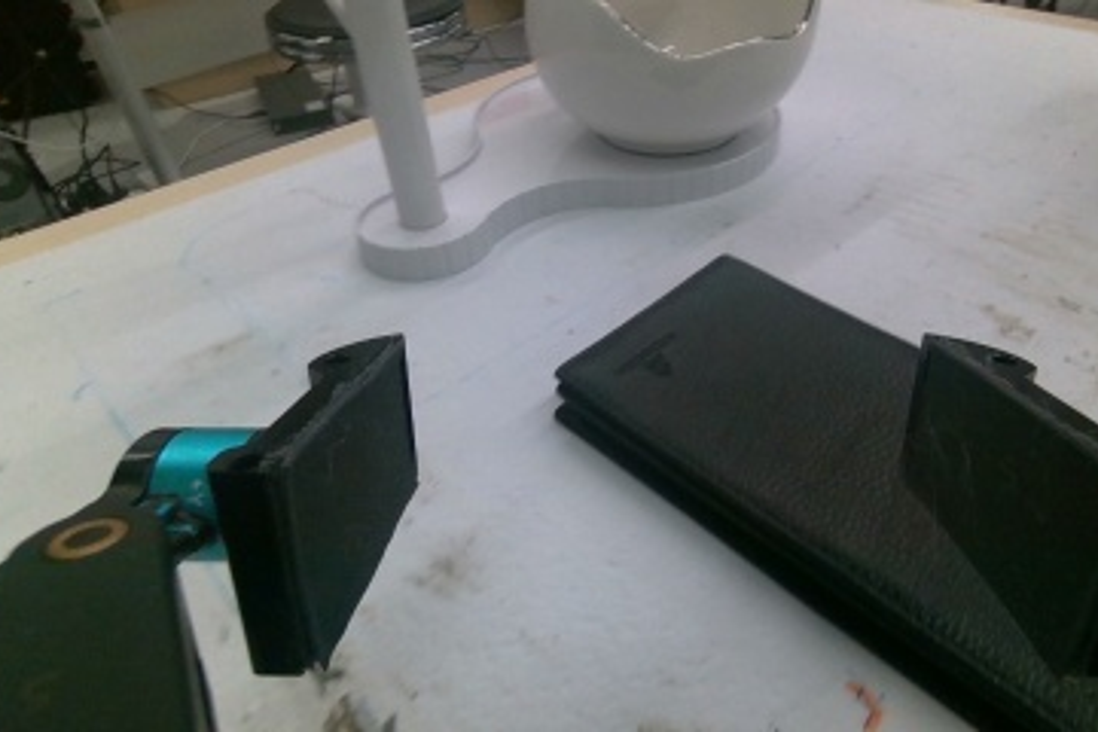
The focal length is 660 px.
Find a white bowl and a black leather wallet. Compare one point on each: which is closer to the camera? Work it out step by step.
White bowl: at (666, 71), depth ≈ 27.2 cm
Black leather wallet: at (742, 391), depth ≈ 20.0 cm
Compare the depths: 20.0 < 27.2
Closer to the camera: black leather wallet
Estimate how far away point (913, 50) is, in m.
0.480
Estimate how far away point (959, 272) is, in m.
0.272
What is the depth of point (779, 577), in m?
0.171
